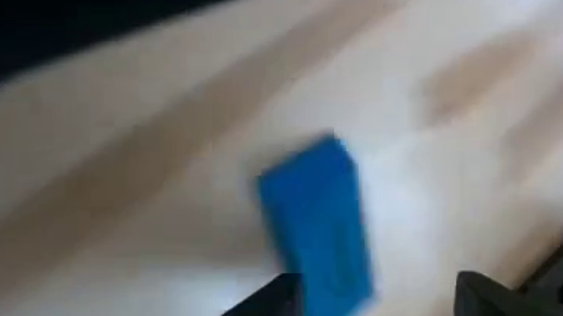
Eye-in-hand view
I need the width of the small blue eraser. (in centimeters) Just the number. 2
